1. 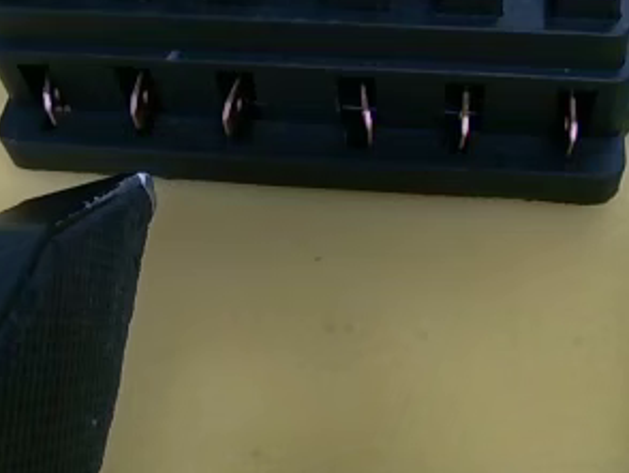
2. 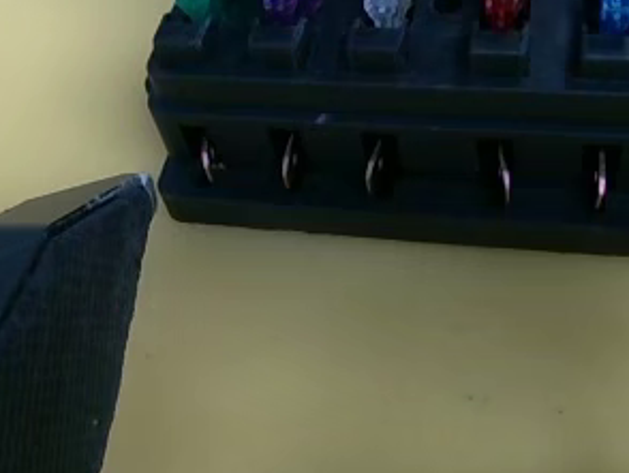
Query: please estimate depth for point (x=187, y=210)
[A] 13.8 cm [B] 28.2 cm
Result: A
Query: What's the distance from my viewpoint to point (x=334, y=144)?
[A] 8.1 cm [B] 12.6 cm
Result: B
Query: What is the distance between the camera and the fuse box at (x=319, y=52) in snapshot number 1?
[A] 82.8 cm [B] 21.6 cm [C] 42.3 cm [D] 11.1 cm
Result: D
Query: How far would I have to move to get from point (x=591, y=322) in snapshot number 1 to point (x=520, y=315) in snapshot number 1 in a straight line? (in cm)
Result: 0.9 cm
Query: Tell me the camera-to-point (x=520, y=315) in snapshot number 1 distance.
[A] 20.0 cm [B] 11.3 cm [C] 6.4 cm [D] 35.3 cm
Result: B
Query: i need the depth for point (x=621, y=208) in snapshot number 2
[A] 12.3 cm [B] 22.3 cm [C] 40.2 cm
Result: A
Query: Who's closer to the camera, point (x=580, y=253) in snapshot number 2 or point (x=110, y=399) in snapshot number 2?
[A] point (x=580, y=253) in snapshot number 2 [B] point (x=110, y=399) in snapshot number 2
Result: B
